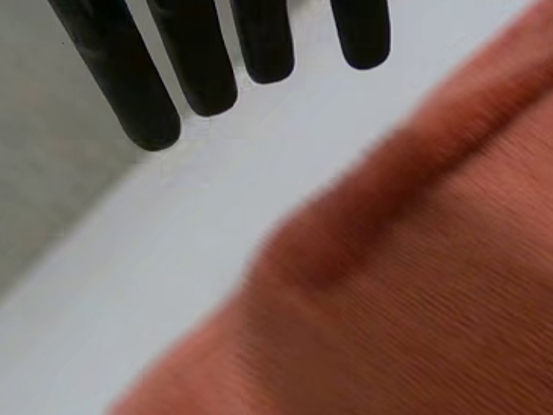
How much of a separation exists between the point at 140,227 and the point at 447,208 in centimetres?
27.0

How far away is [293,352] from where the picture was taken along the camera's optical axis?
0.732ft

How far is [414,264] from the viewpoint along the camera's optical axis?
0.715 ft

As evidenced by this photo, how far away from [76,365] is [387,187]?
0.683 ft

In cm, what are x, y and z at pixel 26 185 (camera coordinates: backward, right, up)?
(-57.0, -22.3, 1.9)

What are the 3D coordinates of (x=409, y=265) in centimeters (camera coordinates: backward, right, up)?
(-21.9, 5.0, -2.2)

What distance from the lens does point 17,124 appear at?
0.556 metres

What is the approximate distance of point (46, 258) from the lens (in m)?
0.572

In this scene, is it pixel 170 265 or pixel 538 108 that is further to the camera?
pixel 170 265

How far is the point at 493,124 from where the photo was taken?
244 millimetres

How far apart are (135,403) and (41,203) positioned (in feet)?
1.140

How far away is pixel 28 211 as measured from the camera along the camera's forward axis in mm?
575

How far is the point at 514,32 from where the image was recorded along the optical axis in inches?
11.01

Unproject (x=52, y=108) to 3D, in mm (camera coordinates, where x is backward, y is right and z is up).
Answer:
(-564, -198, 89)

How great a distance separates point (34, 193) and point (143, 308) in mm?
284

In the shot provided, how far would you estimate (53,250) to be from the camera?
1.881 ft

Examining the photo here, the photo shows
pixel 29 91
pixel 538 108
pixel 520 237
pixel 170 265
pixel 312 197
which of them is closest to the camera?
pixel 520 237

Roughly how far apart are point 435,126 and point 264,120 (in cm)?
18.4

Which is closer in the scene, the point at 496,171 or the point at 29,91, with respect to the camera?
the point at 496,171

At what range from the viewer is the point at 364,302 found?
0.722 ft

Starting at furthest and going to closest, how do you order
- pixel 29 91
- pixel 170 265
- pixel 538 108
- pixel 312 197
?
pixel 29 91, pixel 170 265, pixel 312 197, pixel 538 108

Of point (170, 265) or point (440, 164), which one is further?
point (170, 265)

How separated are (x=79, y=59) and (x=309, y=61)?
8.97 inches
